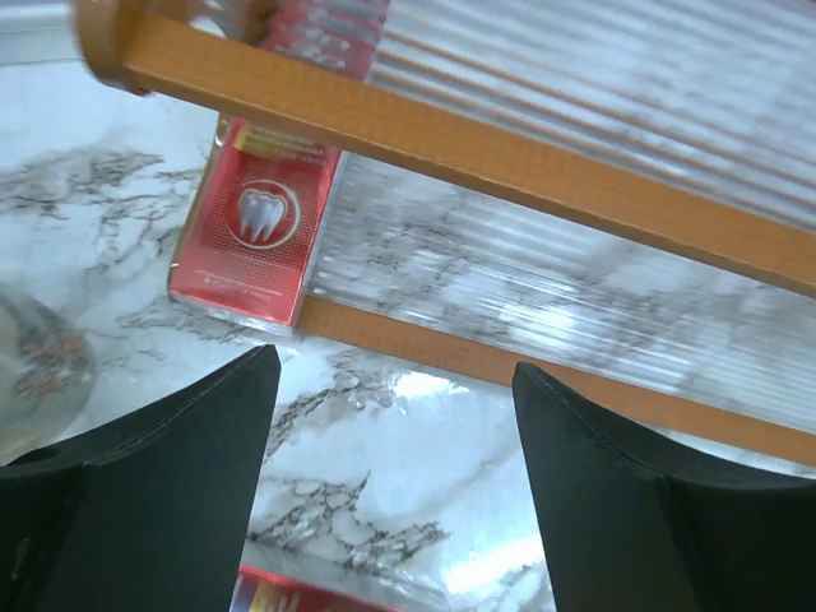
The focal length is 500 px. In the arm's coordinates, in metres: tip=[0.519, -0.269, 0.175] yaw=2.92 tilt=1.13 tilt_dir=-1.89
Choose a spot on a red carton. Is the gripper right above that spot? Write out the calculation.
Red carton: at (245, 249)
Where the gripper would land: (349, 404)
Gap right in the picture ≈ -0.056 m
Gap up in the picture ≈ 0.066 m
Picture right, in the arm's axes = (cos(yaw), sin(yaw)) = (cos(2.92), sin(2.92)) = (-0.976, 0.220)
Picture up, in the arm's axes = (-sin(yaw), cos(yaw)) = (-0.220, -0.976)
Move = gap right × picture right + gap up × picture up = -0.056 × (-0.976, 0.220) + 0.066 × (-0.220, -0.976) = (0.040, -0.077) m
Goal = tip + move = (0.519, -0.269) + (0.040, -0.077) = (0.559, -0.346) m
Distance to move = √(0.040² + (-0.077)²) = 0.087 m
Lined up (within 0.02 m)? 0.087 ≥ 0.02, so no
